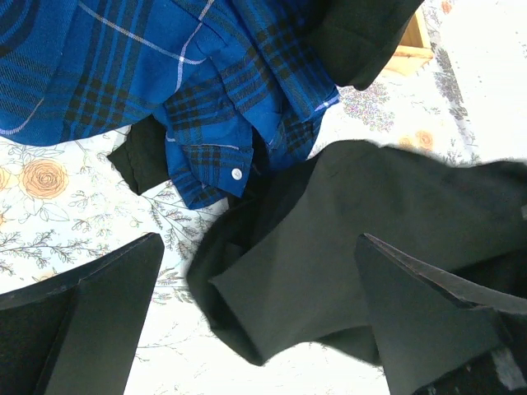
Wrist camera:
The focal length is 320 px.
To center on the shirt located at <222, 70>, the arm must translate left.
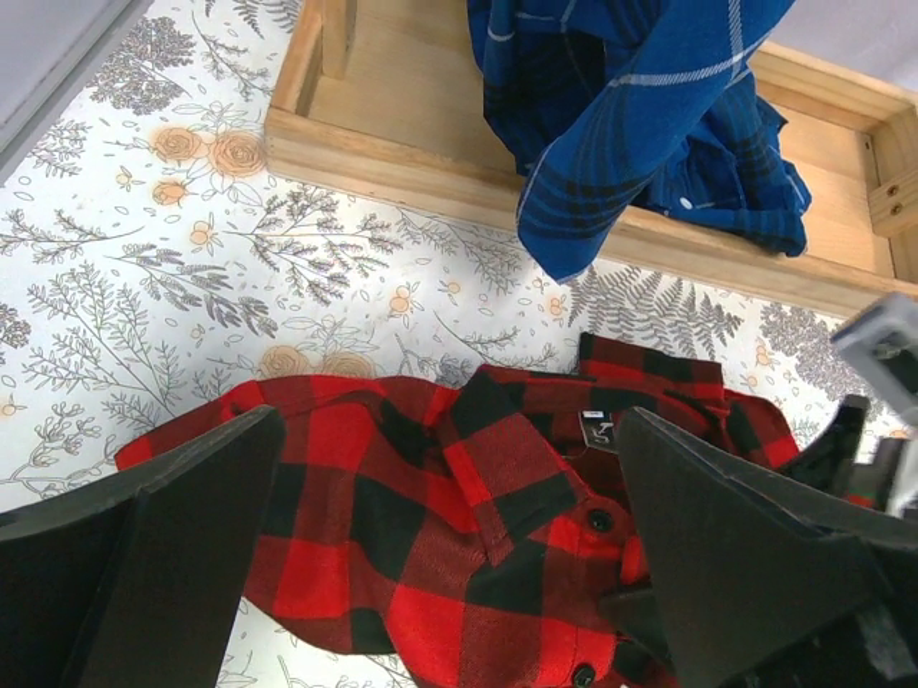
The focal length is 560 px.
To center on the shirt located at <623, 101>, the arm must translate right.
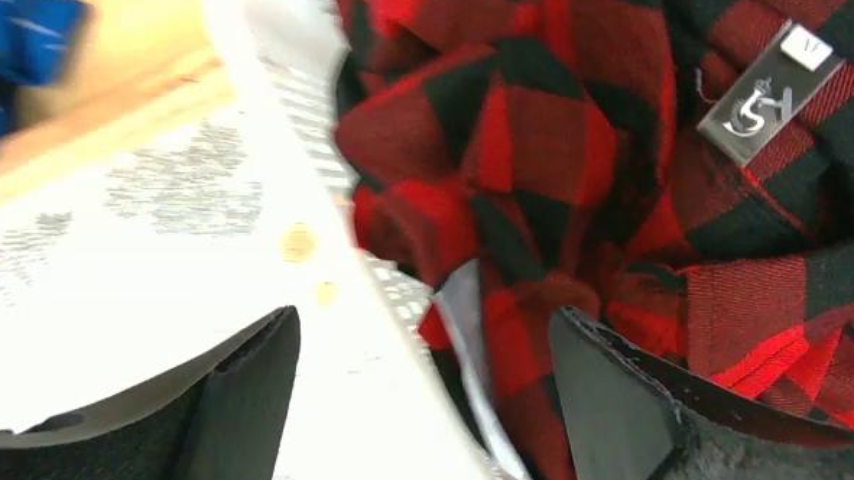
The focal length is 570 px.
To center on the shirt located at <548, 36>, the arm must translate right.
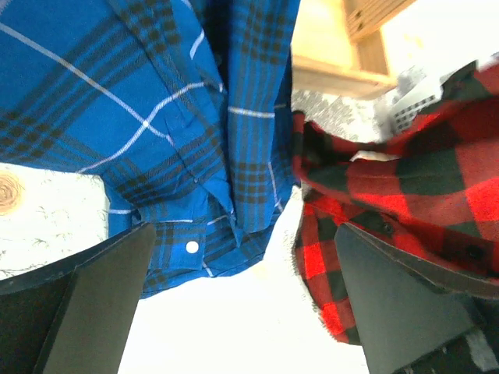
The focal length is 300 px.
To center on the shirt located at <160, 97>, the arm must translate left.
